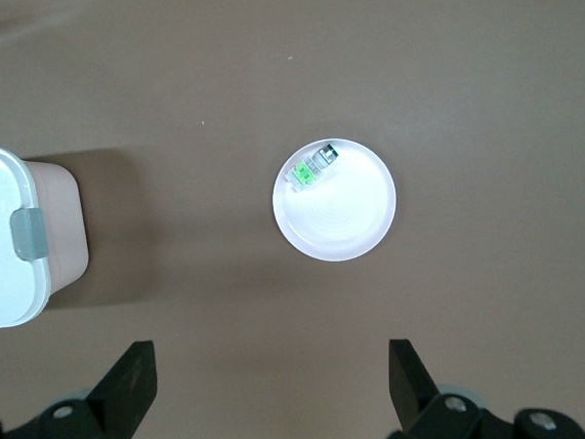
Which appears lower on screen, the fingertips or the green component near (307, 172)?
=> The fingertips
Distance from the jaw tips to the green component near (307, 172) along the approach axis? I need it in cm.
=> 42.9 cm
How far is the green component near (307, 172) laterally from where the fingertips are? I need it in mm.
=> Right by 29 mm
